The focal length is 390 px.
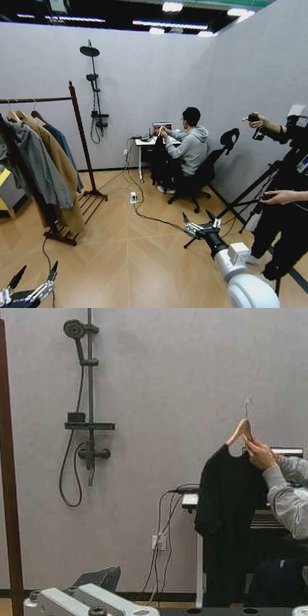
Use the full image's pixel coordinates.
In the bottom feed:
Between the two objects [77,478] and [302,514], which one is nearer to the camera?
[302,514]

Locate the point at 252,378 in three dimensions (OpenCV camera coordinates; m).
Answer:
(0.583, -0.493, 2.277)

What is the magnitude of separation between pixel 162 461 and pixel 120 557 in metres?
0.666

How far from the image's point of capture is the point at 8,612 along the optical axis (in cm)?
236.8

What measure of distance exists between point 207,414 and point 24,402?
111.2 centimetres

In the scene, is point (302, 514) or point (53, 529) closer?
point (302, 514)

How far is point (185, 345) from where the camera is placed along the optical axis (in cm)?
231.1

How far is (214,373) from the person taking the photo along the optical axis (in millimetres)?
2302

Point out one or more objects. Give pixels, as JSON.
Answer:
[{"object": "desk", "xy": [191, 499]}, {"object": "wooden hanger", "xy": [238, 429]}, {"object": "garment", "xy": [227, 504]}]

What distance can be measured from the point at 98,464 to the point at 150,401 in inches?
19.73

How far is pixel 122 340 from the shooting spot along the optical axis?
235.3cm

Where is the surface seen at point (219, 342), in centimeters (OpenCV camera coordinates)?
(38.8, -69.5, 228.5)

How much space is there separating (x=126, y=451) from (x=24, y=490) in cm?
68.9

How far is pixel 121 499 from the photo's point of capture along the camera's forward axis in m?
2.431

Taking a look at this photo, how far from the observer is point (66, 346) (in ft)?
7.864

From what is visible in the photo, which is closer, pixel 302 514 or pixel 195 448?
pixel 302 514

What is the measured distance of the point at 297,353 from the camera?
7.326 ft

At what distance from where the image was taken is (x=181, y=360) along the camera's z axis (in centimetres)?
231.9
